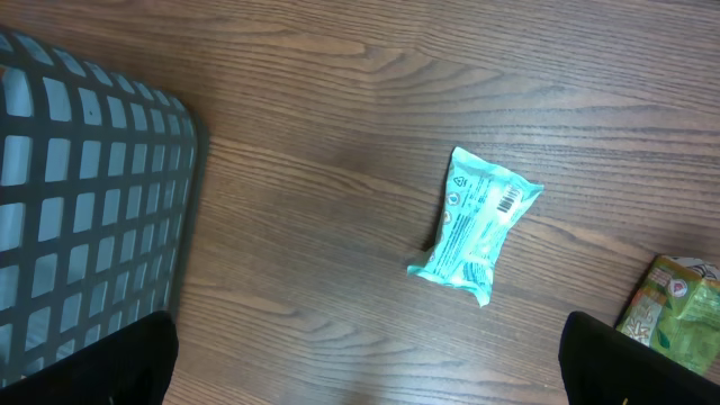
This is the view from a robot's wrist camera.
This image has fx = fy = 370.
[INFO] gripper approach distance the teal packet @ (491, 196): 0.226m.
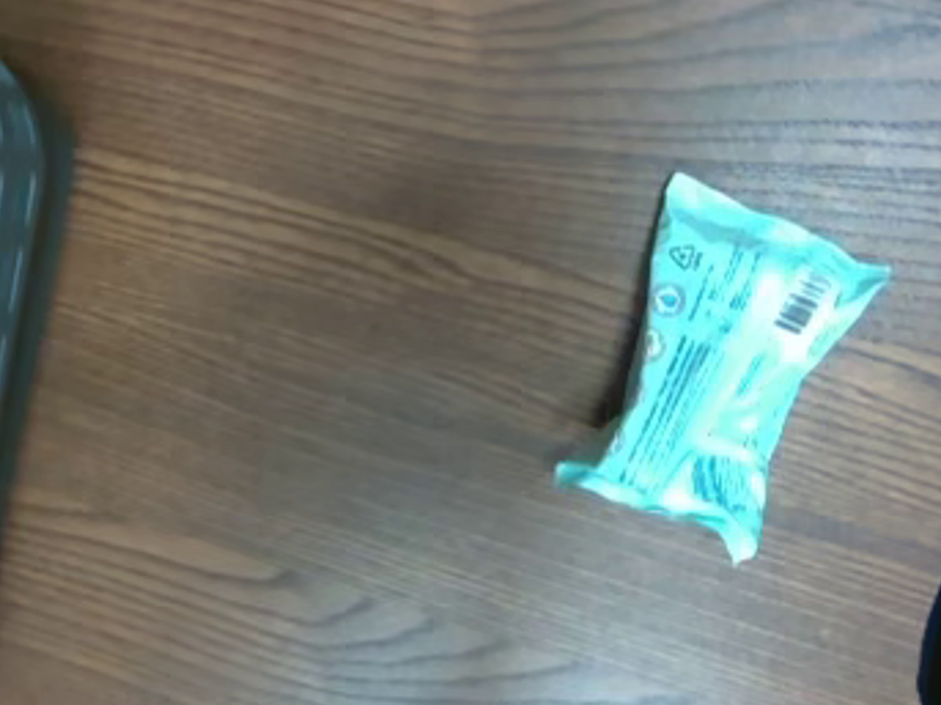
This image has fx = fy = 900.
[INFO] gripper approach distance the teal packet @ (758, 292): 0.226m.
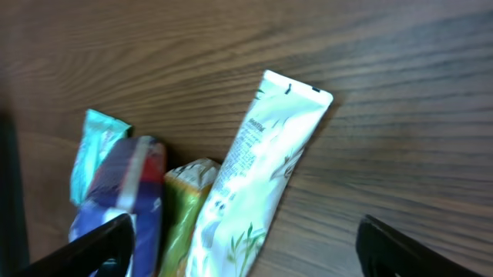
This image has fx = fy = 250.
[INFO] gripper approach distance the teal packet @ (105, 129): 0.203m.
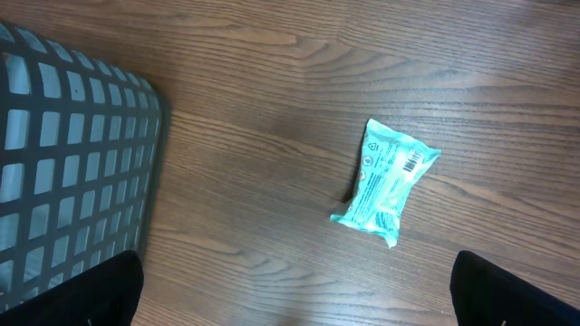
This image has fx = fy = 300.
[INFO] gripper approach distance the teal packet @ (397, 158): 0.225m.
